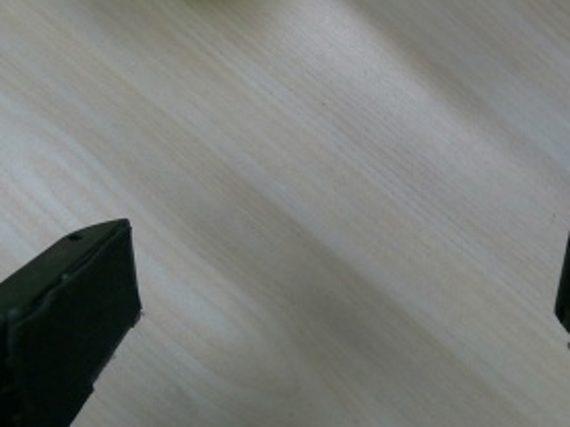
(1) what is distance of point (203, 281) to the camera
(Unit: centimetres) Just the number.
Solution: 16.5
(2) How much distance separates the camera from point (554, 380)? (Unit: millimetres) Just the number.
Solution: 162
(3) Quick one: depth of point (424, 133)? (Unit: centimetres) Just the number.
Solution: 16.5
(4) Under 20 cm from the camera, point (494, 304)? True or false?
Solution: True.
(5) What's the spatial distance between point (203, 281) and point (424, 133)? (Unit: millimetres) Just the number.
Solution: 98
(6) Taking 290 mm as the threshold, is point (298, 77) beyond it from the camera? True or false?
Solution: False.
